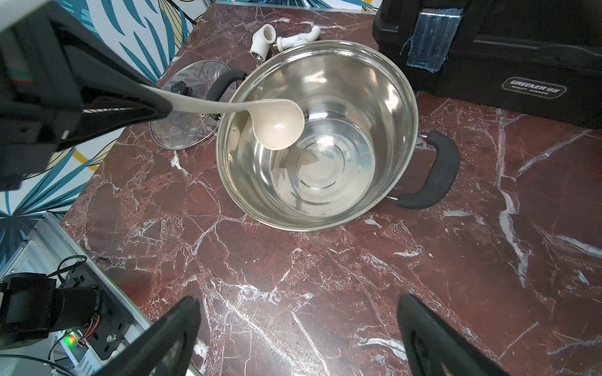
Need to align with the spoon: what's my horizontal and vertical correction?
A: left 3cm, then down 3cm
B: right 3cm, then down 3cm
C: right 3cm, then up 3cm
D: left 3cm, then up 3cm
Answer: D: left 3cm, then up 3cm
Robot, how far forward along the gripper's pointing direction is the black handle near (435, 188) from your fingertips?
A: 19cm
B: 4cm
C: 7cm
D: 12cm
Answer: D: 12cm
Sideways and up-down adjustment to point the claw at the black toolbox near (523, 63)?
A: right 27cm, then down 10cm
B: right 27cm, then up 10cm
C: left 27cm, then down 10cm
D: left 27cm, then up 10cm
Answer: B: right 27cm, then up 10cm
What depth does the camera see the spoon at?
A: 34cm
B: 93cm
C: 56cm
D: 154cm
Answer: A: 34cm
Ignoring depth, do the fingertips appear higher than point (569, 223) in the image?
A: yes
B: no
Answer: B: no
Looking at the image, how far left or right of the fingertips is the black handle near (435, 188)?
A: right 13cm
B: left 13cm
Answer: A: right 13cm
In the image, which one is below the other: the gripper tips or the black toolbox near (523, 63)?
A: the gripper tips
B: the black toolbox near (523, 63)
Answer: A: the gripper tips
